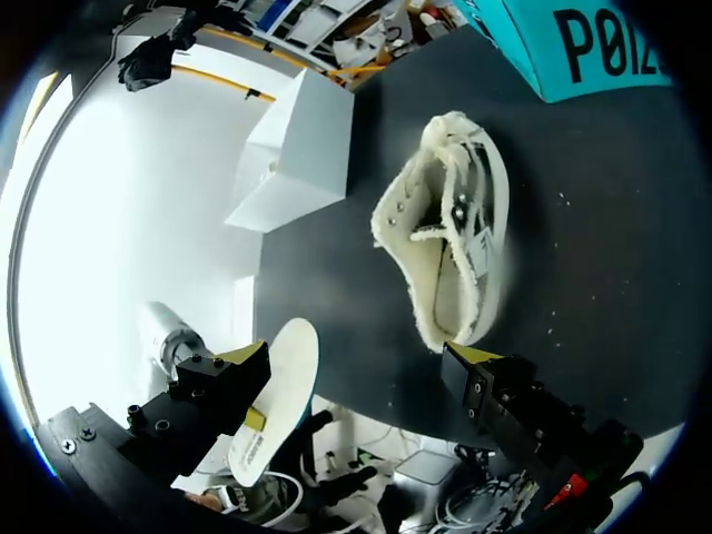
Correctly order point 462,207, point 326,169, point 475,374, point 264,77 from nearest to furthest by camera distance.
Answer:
point 475,374
point 462,207
point 326,169
point 264,77

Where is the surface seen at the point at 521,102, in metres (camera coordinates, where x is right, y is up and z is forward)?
(0.208, 0.204, 0.189)

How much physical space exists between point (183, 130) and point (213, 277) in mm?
1043

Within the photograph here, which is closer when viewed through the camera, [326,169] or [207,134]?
[326,169]

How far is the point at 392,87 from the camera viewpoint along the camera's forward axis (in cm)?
36.8

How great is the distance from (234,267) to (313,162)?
1231mm

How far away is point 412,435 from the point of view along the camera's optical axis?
0.943m

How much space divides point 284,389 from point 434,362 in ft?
0.558

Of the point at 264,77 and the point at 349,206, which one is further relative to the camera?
the point at 264,77

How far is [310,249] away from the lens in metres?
0.476

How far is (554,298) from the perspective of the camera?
161 mm

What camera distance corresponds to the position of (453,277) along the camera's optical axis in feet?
0.778

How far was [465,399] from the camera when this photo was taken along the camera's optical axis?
76 mm

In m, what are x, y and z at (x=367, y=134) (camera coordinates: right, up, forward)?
(0.021, 0.247, 0.400)

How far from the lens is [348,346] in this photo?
0.354 metres

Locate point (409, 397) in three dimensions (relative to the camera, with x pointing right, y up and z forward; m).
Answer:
(0.068, -0.170, 0.259)

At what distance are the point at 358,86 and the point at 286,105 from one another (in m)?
0.190

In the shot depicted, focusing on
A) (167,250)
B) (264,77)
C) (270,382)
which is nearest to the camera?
(270,382)

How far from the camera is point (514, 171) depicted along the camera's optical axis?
203 mm

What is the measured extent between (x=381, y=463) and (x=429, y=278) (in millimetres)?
1412

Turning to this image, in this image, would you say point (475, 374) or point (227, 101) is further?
point (227, 101)

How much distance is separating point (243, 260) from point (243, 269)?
0.057m

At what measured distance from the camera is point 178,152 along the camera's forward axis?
1.078m
